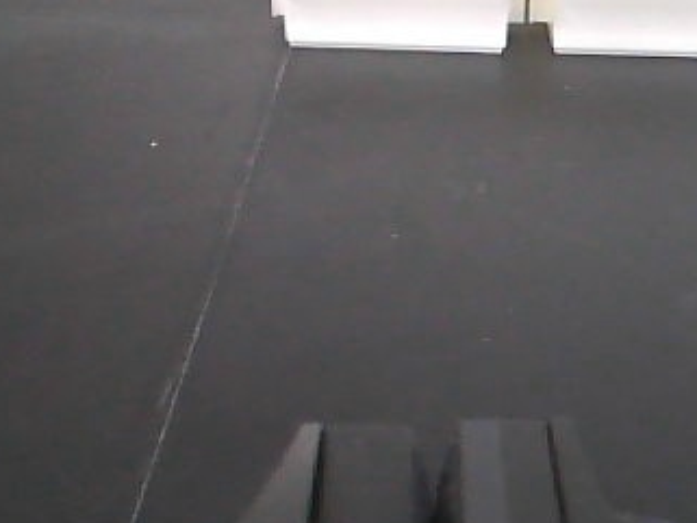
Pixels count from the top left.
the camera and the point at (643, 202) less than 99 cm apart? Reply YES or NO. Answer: YES.
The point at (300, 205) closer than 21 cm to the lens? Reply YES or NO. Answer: NO.
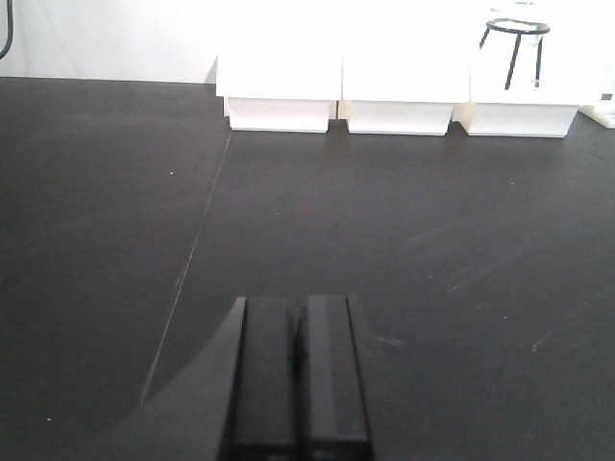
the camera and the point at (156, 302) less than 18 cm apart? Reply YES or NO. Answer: NO.
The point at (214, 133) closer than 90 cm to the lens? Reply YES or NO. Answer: YES.
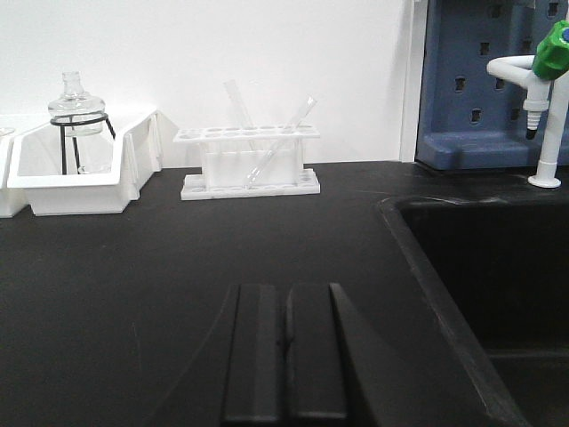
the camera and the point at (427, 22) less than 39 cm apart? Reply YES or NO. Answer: NO.
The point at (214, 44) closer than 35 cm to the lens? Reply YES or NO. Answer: NO.
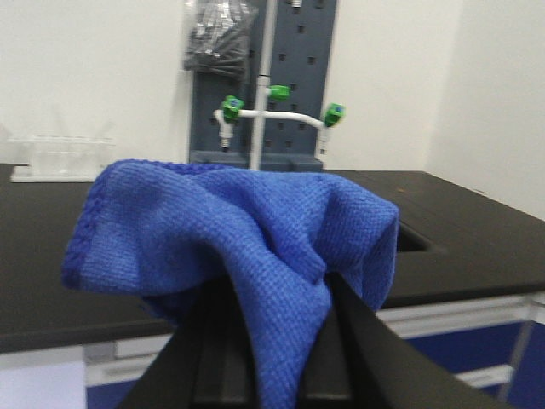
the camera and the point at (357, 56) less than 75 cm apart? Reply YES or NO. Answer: NO.
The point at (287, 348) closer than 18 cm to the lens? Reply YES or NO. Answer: YES.
